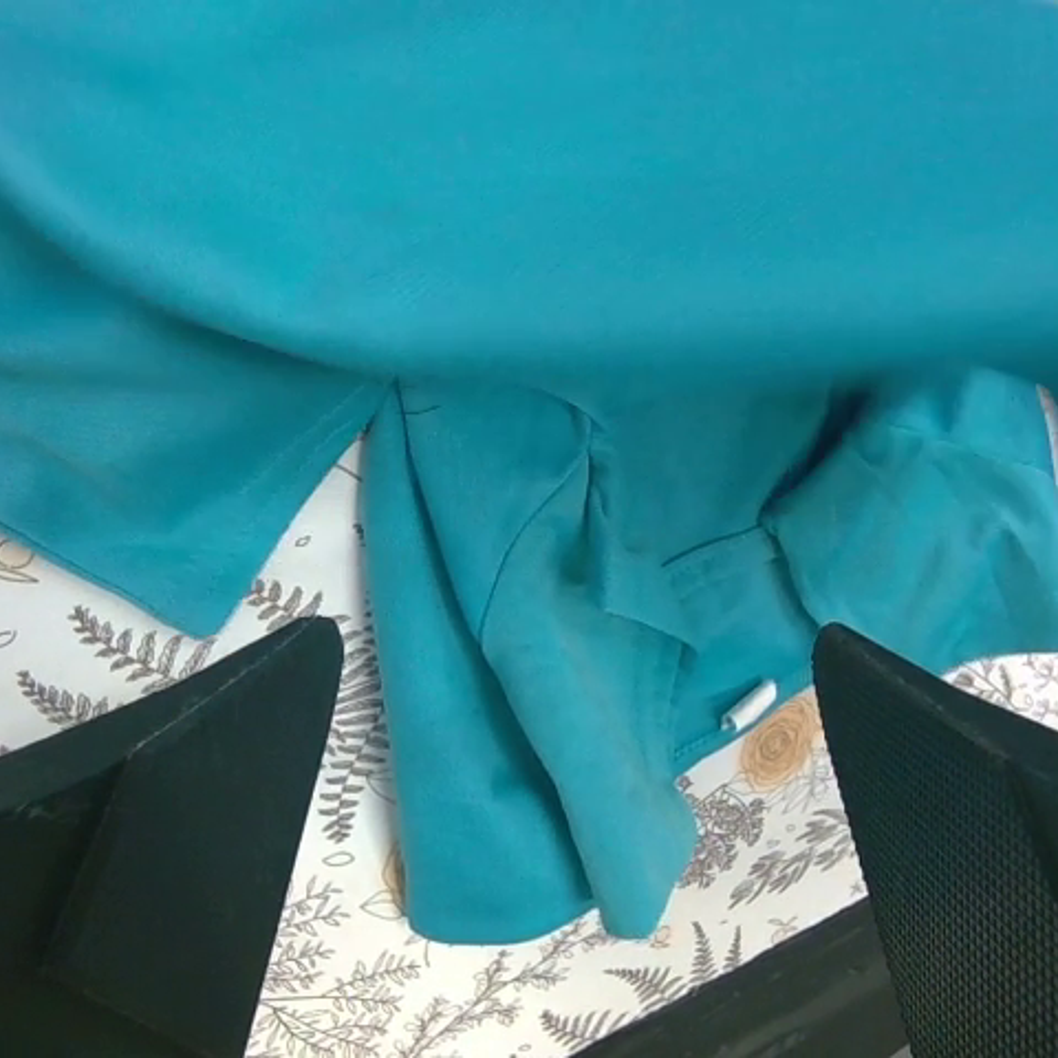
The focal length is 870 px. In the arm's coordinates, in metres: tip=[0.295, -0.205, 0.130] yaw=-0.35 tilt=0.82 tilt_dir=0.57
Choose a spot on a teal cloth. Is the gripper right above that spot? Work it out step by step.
Teal cloth: pixel (206, 236)
Going straight down, the gripper lands at: (370, 522)
Error right in the image ~ -0.038 m
Error up in the image ~ 0.070 m
Image right, in the arm's axes = (cos(yaw), sin(yaw)) = (cos(-0.35), sin(-0.35)) = (0.939, -0.343)
Image up, in the arm's axes = (-sin(yaw), cos(yaw)) = (0.343, 0.939)
Move = error right * image right + error up * image up = -0.038 * (0.939, -0.343) + 0.070 * (0.343, 0.939) = (-0.012, 0.079) m
Goal = tip + move = (0.295, -0.205) + (-0.012, 0.079) = (0.283, -0.126) m
Length of the move = sqrt((-0.012)**2 + 0.079**2) = 0.080 m
Lined up (within 0.02 m)? 0.080 >= 0.02, so no
